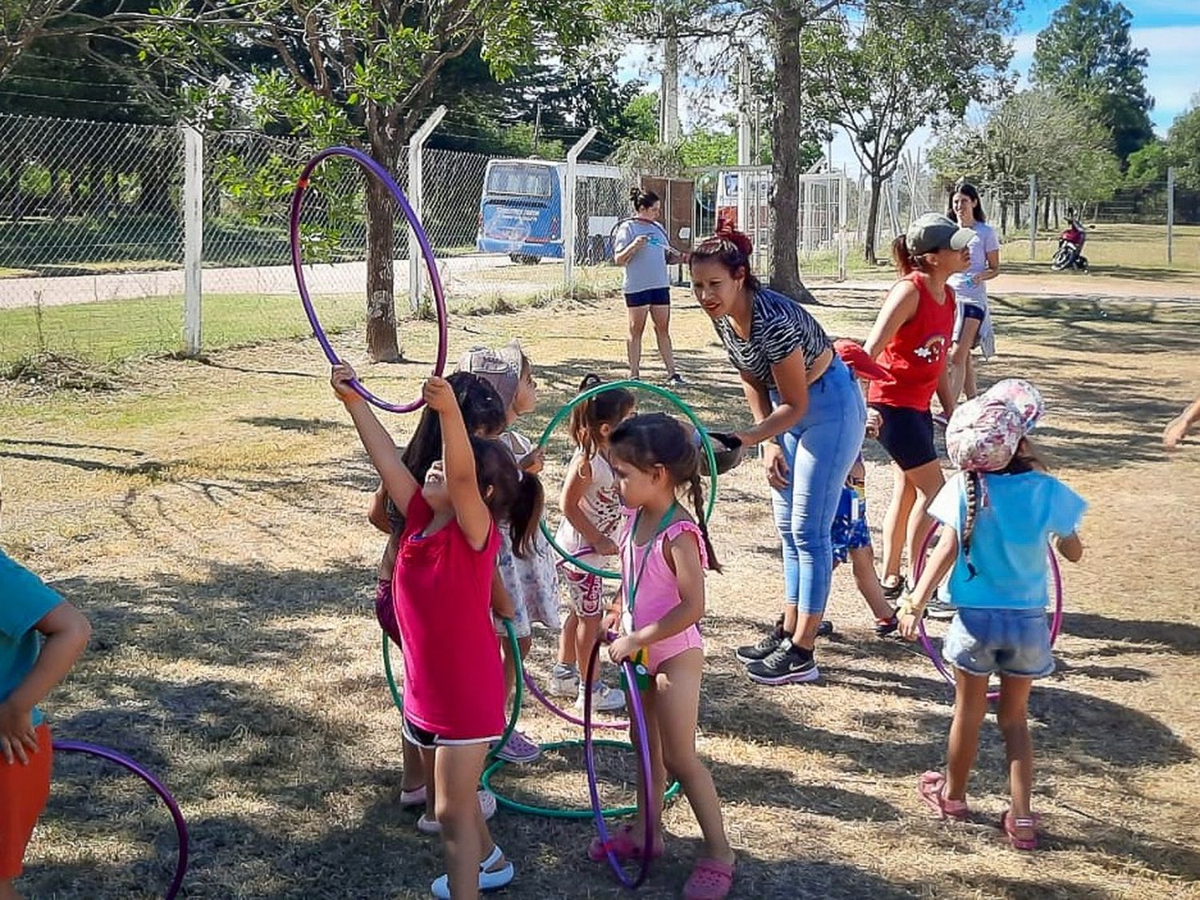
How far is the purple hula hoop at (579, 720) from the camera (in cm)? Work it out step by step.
Opposite edges: (522, 677), (626, 729)
True size ≈ 41.7 cm
Size in the image = √((626 - 522)² + (729 - 677)²) = 116 px
Focal length ≈ 1320 px
Depth = focal length · true size / size in the image = 1320 · 41.7 / 116 = 474.5 cm
